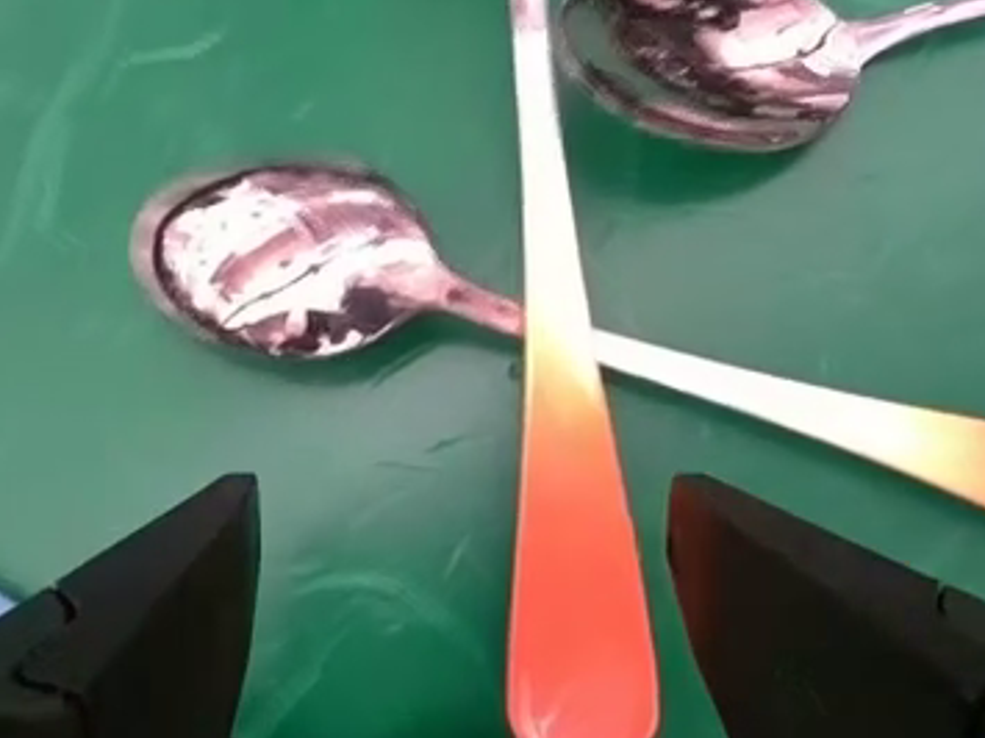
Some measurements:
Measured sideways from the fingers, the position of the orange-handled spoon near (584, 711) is 0.017 meters to the right.
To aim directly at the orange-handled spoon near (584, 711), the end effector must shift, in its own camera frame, down.
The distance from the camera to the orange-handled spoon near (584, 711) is 0.118 meters.
